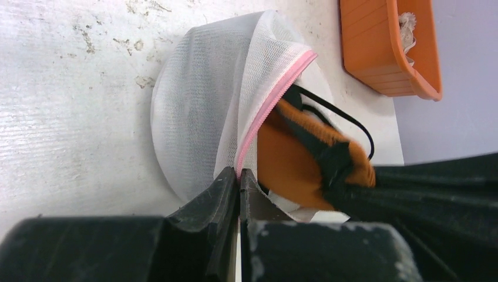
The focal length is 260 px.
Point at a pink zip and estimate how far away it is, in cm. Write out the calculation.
Pixel: (303, 61)
Opposite edges: (236, 163), (308, 50)
Apparent span = √((308 - 236)² + (163 - 50)²) = 134 px
Real span ≈ 7.2 cm
Depth = focal length · real span / apparent span = 260 · 7.2 / 134 = 14.0 cm
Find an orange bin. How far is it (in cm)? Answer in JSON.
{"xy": [376, 63], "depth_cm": 41.9}
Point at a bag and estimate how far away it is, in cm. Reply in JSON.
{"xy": [231, 120], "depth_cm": 15.6}
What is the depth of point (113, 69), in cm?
20.1
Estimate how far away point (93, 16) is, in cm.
19.5
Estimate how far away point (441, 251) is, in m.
0.118
